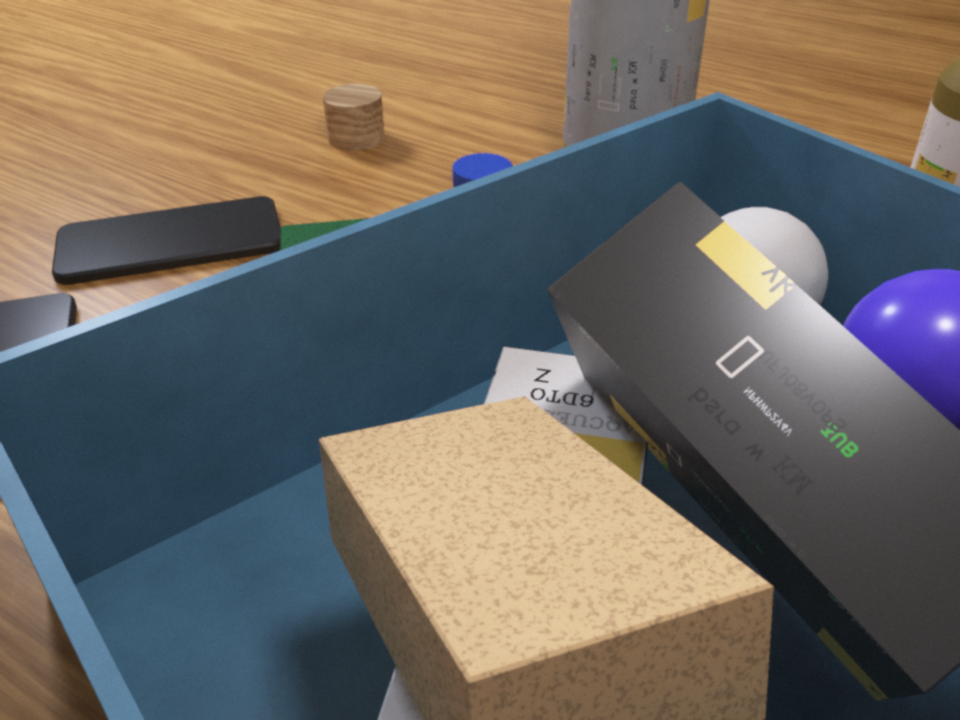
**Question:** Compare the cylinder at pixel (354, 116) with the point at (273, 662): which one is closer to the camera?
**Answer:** point at (273, 662)

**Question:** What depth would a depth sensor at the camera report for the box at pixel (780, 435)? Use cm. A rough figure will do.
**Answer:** 27

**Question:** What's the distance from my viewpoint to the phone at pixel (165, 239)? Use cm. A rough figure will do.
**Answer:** 60

